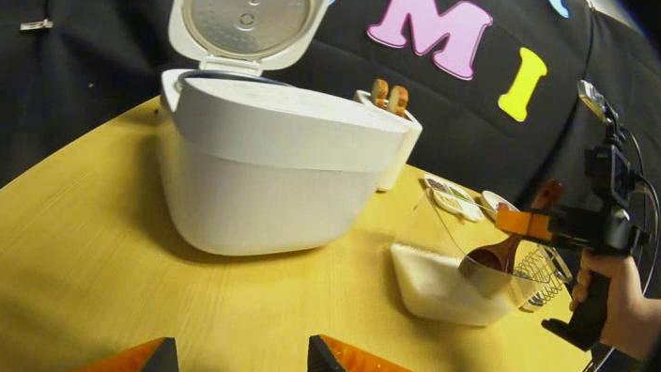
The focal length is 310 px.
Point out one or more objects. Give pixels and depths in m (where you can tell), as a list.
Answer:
- white toaster (392, 135): 0.276 m
- wooden spoon (486, 257)
- wire chopstick holder (543, 276)
- white rice cooker (275, 173): 0.233 m
- wooden table (59, 267): 0.186 m

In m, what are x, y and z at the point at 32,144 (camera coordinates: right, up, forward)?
(-0.812, 0.165, 0.526)

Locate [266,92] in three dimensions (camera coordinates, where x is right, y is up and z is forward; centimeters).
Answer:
(-4.5, 8.1, 21.6)

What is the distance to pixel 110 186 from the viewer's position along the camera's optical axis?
31.5 cm

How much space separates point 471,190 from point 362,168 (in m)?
0.806

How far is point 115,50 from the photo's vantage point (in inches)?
22.36

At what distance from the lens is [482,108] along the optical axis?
0.816 m

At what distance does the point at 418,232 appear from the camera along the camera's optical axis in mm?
516

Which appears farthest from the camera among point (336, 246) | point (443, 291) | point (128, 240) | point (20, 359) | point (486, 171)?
point (486, 171)

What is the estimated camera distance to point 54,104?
1.777 feet

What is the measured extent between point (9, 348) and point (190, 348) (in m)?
0.162

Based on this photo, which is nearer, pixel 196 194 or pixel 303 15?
pixel 196 194

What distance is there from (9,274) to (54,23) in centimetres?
78.8

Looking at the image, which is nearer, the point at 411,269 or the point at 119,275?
the point at 119,275

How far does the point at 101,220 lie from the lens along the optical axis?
0.862 ft

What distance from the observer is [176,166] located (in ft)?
0.782

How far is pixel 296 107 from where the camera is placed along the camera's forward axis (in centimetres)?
21.6

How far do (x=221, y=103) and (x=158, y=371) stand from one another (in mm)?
185
